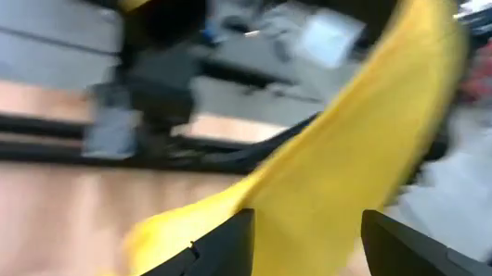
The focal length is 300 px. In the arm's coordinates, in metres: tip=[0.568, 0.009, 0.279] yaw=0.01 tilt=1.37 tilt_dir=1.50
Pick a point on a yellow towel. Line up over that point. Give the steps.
Yellow towel: pixel (343, 176)
Where the gripper would land: (281, 270)
Gap right in the image: about 0.009 m
Gap up in the image: about 0.016 m
Image right, in the arm's axes = (cos(yaw), sin(yaw)) = (cos(0.01), sin(0.01)) = (1.000, 0.010)
Image up, in the arm's axes = (-sin(yaw), cos(yaw)) = (-0.010, 1.000)
Move = gap right * image right + gap up * image up = 0.009 * (1.000, 0.010) + 0.016 * (-0.010, 1.000) = (0.009, 0.016) m
New position = tip + move = (0.568, 0.009) + (0.009, 0.016) = (0.577, 0.025) m
Distance to move = sqrt(0.009^2 + 0.016^2) = 0.018 m
Lined up before moving (within 0.02 m)? 0.018 < 0.02, so yes
